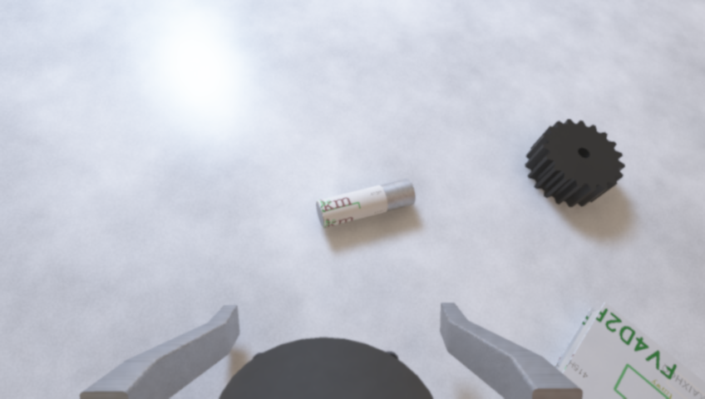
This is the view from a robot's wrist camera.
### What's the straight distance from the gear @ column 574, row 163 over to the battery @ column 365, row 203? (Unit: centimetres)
about 11.7 centimetres

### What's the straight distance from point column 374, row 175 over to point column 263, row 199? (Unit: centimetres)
about 6.2 centimetres

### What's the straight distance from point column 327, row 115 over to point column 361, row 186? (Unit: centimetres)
about 5.1 centimetres

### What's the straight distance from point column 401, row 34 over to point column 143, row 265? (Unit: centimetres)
about 21.6 centimetres

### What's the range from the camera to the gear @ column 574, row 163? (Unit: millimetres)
about 228 millimetres

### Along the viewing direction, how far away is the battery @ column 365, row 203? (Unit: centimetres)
about 20.9 centimetres

